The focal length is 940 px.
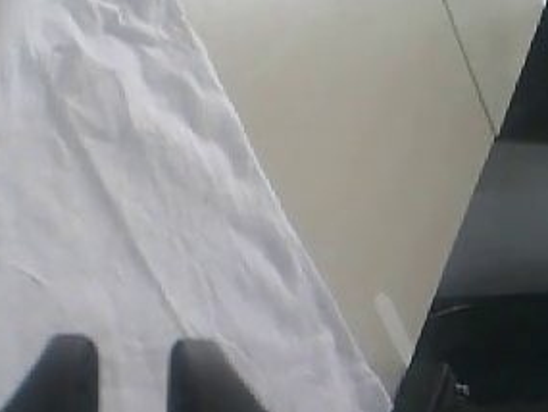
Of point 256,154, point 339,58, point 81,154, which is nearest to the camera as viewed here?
point 81,154

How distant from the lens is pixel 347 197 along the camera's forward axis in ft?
1.957

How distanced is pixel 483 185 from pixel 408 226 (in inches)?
31.21

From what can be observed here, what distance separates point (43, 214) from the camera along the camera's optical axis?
361mm

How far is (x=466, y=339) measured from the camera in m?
1.530

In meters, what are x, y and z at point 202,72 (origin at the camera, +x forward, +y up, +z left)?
(0.467, 0.066, 0.035)

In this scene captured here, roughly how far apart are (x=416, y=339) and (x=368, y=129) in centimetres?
14.5

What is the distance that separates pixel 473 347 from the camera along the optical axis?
1.518 meters

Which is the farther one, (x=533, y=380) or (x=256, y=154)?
(x=533, y=380)

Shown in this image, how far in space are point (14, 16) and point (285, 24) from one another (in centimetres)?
24.3

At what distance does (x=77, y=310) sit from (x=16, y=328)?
0.112ft

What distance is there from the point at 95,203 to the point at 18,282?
2.25 inches

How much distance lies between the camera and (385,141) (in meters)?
0.660

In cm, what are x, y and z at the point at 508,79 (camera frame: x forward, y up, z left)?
(91.7, 11.7, -21.6)

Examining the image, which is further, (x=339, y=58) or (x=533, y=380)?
(x=533, y=380)

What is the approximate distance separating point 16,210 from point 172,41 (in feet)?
0.457

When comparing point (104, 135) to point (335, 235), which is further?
point (335, 235)

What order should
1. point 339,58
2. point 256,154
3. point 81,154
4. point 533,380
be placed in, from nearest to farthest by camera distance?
point 81,154, point 256,154, point 339,58, point 533,380

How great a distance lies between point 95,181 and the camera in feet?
1.281

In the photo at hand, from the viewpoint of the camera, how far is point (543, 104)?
1346 mm

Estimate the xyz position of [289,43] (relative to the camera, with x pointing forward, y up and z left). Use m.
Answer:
(0.566, 0.097, -0.009)

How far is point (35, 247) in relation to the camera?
355 millimetres

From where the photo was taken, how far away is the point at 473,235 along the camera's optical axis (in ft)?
4.855
